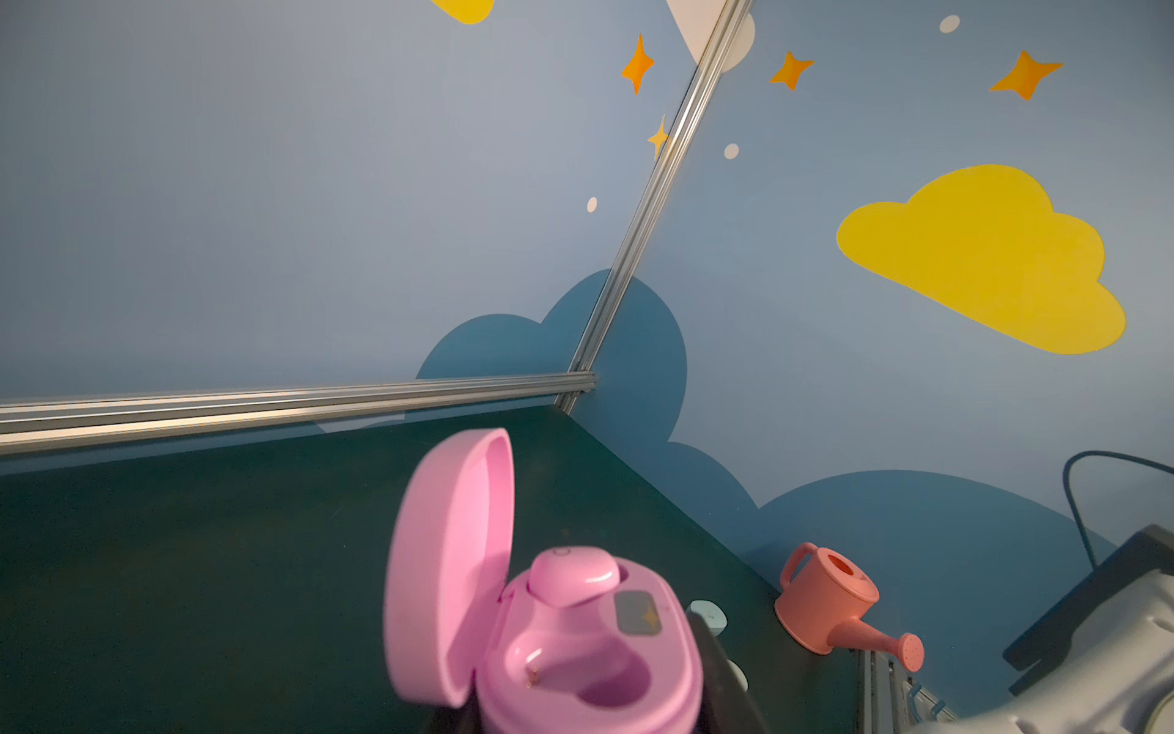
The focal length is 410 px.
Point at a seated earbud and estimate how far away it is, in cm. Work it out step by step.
Pixel: (584, 579)
Edges: (528, 588), (614, 559)
Apparent size = √((614 - 528)² + (588 - 559)²) = 91 px
Actual size ≈ 2.0 cm
Distance from the camera = focal length · actual size / apparent size = 410 · 2.0 / 91 = 9.0 cm
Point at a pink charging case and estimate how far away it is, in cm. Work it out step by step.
Pixel: (523, 659)
Edges: (386, 581), (664, 581)
Apparent size = 664 - 386 = 278 px
Actual size ≈ 5.6 cm
Distance from the camera = focal length · actual size / apparent size = 410 · 5.6 / 278 = 8.3 cm
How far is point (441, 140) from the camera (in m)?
0.47
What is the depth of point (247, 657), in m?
0.32
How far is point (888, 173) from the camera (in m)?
0.61
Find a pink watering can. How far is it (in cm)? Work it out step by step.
Pixel: (825, 600)
Edges: (820, 653), (876, 587)
Apparent size = √((876 - 820)² + (653 - 587)²) = 87 px
Actual size ≈ 12.1 cm
Distance from the camera = focal length · actual size / apparent size = 410 · 12.1 / 87 = 57.0 cm
